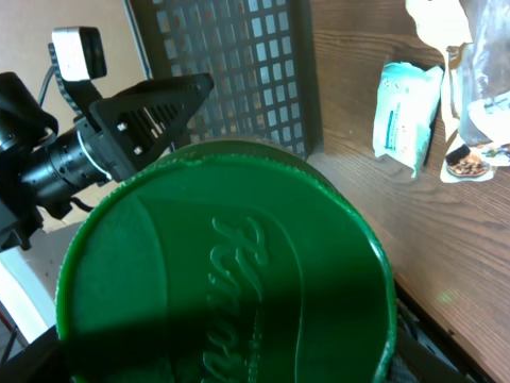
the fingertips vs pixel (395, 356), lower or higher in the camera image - Higher.
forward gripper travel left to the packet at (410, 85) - 30cm.
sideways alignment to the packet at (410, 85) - Right: 18cm.
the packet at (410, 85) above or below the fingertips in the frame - Above.
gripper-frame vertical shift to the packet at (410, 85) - Up: 2cm.
